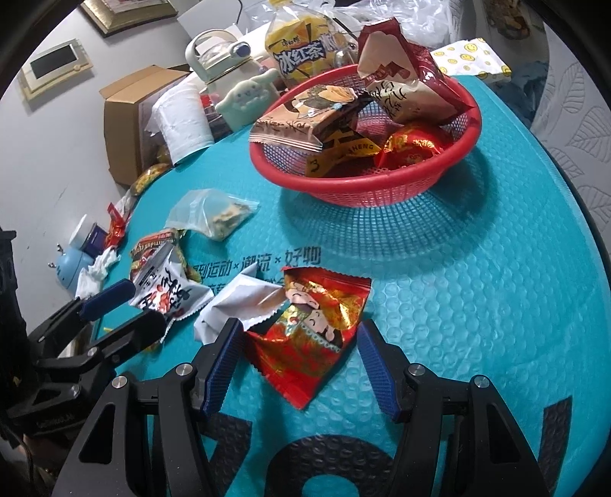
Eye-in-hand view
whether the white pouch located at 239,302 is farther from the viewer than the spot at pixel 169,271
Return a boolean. False
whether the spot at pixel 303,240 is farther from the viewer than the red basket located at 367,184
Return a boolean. True
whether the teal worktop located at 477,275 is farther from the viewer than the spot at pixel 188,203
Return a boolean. False
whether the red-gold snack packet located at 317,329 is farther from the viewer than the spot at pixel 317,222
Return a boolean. False
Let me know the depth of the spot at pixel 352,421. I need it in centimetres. 10.2 centimetres.
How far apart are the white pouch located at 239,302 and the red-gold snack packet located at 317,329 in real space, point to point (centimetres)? 4.8 centimetres.
